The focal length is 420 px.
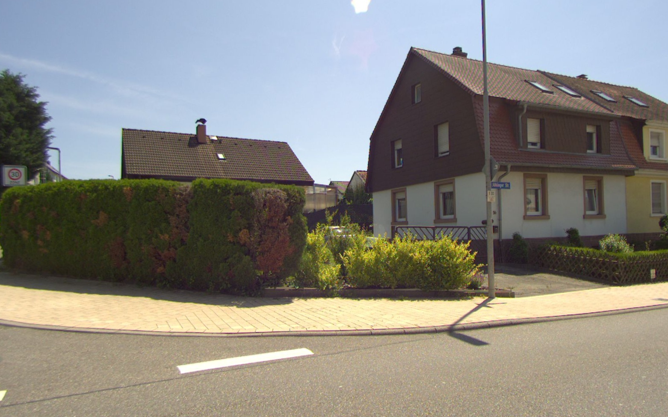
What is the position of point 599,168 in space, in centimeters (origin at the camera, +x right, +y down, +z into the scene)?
(1156, -169, 1876)

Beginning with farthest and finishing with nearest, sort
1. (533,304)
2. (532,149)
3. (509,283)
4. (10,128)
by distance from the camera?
1. (10,128)
2. (532,149)
3. (509,283)
4. (533,304)

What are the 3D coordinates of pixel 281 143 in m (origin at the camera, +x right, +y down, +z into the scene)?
(-4.36, -5.19, 35.07)

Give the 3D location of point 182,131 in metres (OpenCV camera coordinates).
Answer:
(-11.38, -5.57, 31.65)

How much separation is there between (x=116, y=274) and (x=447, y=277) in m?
7.69

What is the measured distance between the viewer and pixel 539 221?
1749 cm

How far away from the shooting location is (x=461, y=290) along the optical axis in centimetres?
978

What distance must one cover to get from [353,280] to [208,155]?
75.2 ft

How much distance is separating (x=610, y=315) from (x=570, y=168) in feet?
38.6

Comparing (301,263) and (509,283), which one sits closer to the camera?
(301,263)

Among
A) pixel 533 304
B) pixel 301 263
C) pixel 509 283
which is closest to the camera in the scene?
pixel 533 304

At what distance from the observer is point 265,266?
8.70 m

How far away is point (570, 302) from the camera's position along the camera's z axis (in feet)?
28.2

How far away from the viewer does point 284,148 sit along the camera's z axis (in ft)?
112

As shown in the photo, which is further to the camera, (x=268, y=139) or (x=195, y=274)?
(x=268, y=139)

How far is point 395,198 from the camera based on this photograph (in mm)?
22410

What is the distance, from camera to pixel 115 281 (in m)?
9.51

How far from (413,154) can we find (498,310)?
13698 millimetres

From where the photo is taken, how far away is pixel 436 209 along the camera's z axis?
19.2m

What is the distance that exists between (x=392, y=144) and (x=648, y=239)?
40.0ft

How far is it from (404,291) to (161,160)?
2247 centimetres

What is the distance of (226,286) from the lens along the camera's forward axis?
8772 mm

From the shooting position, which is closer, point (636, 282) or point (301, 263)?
point (301, 263)
